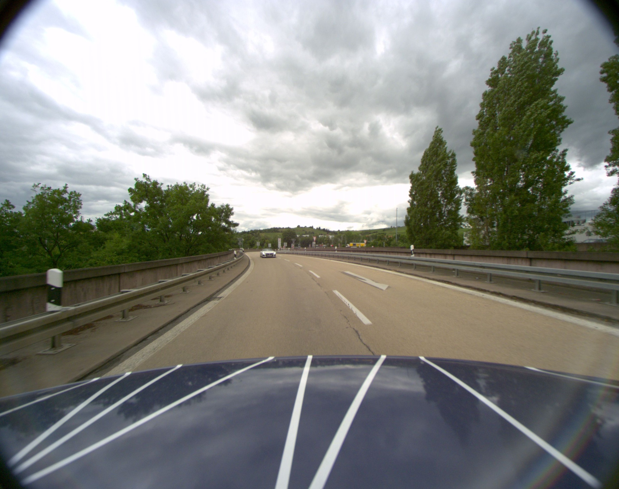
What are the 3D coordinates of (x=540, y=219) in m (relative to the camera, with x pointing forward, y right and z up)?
(15.16, 16.03, 1.91)

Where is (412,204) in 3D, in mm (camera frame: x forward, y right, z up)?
(25824, 12045, 5039)

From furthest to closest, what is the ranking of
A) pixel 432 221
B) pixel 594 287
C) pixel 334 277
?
1. pixel 432 221
2. pixel 334 277
3. pixel 594 287

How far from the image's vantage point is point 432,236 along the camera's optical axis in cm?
2381

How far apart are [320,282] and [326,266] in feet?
20.7

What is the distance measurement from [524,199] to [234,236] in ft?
92.9

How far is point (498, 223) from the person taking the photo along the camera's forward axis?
1845 cm

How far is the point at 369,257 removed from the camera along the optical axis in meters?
15.3

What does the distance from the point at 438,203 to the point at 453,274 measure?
2142cm

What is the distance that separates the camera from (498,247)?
1643cm

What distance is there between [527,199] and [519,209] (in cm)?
102

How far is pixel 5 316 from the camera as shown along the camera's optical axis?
3383 millimetres

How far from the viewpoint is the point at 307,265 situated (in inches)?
676

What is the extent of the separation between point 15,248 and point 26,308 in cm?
1535

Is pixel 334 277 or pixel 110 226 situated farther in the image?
pixel 110 226

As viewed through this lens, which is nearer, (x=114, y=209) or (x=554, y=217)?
(x=554, y=217)

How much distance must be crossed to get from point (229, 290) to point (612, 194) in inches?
708

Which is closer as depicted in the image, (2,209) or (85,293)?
(85,293)

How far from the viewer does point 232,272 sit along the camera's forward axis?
13.6 m

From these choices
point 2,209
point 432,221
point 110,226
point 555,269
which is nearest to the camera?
point 555,269

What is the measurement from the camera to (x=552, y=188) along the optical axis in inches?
584

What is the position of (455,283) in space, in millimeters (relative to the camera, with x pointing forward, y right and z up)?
(7808, 5207, -1295)

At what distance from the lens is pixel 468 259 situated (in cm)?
885
